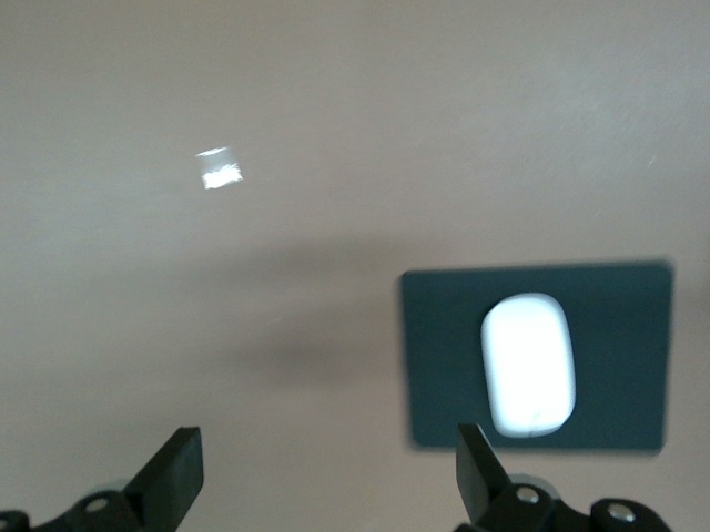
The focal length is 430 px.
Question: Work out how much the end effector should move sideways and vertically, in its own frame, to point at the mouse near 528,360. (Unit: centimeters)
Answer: right: 14.1 / down: 2.2

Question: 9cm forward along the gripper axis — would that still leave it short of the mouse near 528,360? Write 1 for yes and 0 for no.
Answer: 1

